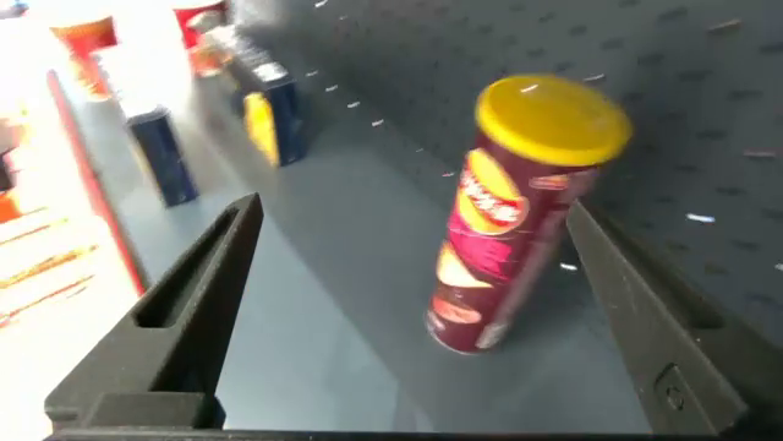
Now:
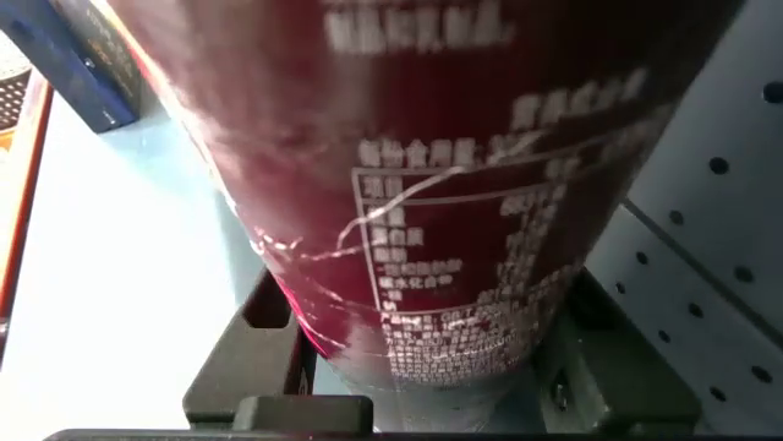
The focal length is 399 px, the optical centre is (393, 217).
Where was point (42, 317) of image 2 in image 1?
hidden
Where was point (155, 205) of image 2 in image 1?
hidden
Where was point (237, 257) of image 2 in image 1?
[320, 278]
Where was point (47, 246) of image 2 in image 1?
hidden
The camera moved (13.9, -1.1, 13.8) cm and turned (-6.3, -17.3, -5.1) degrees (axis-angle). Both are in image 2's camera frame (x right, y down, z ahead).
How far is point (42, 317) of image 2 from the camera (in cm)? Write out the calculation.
Same point in image 1: hidden, so can't triangulate
Depth by eye ≈ 23.0 cm
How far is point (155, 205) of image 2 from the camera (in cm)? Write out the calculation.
Same point in image 1: hidden, so can't triangulate
Depth by eye ≈ 28.1 cm
